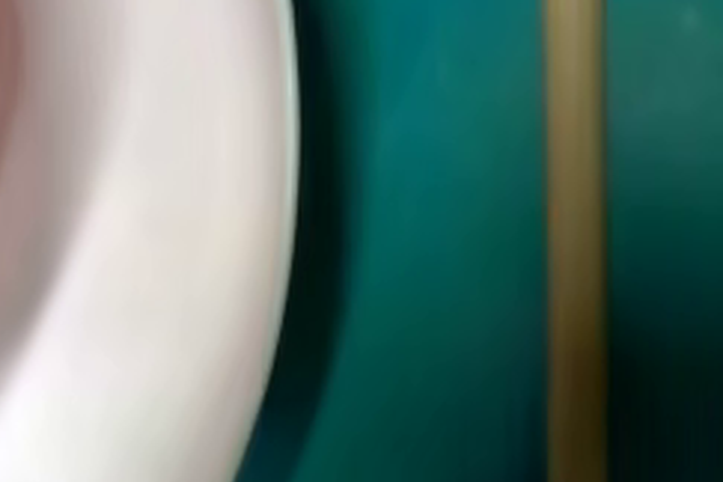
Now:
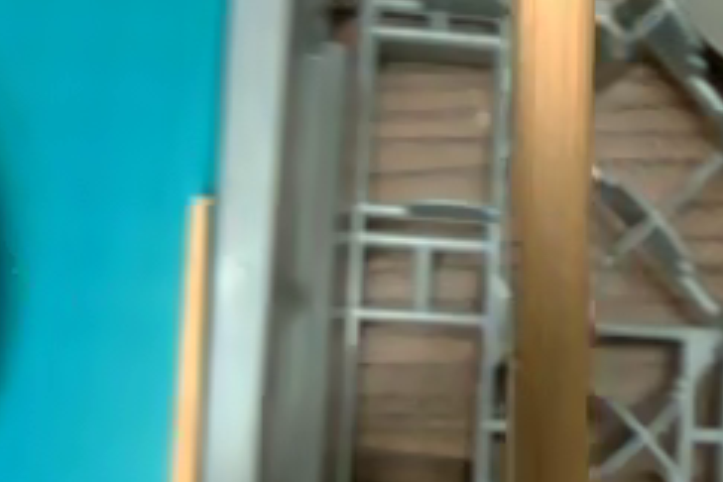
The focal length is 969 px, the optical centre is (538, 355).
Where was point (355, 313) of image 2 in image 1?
out of view
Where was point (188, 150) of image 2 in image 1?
out of view
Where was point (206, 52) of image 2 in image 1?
out of view
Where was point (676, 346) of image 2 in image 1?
out of view
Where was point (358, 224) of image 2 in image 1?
out of view
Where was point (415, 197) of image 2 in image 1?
out of view
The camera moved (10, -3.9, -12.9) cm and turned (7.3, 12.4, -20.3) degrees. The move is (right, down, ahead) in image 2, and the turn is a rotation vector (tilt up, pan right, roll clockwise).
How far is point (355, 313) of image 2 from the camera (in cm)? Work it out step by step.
Same point in image 1: out of view, so can't triangulate
Depth by eye ≈ 24.0 cm
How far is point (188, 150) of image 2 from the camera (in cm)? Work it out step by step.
Same point in image 1: out of view, so can't triangulate
Depth by eye ≈ 25.1 cm
